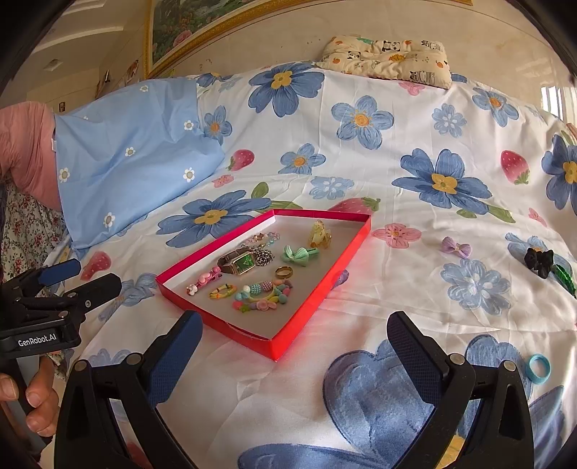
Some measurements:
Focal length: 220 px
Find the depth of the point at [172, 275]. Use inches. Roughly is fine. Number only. 11
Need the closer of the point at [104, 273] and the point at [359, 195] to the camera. point at [104, 273]
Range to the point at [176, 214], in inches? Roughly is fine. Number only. 21
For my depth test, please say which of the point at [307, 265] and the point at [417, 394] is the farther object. point at [307, 265]
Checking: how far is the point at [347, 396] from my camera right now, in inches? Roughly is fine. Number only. 5
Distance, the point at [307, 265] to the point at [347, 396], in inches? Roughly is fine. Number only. 7
